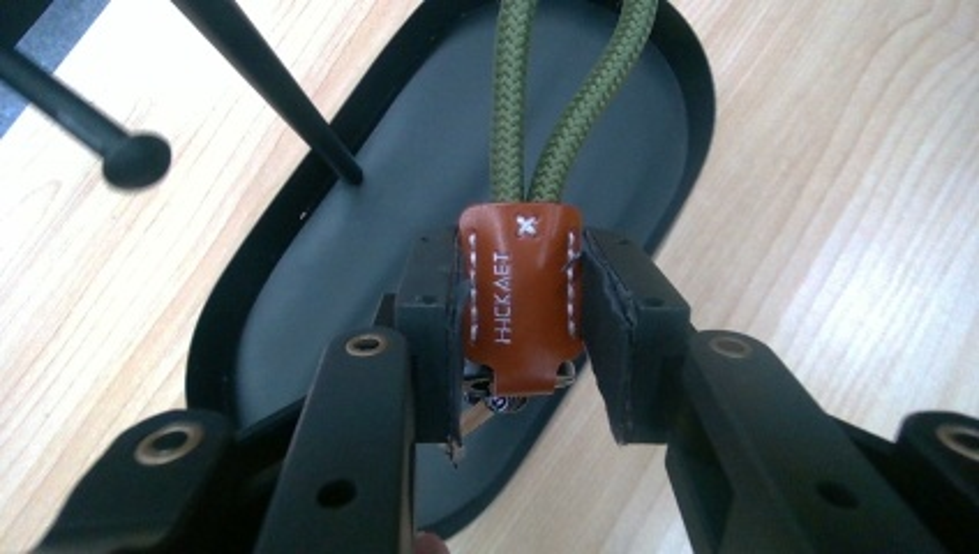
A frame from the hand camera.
Q: Suppose the right side of the image were blacked out. Would the part of the smooth dark oval tray near (x=317, y=261) be hidden?
A: No
Q: After mirroring the image top-to-bottom, is the smooth dark oval tray near (x=317, y=261) on the right or left side?
A: Left
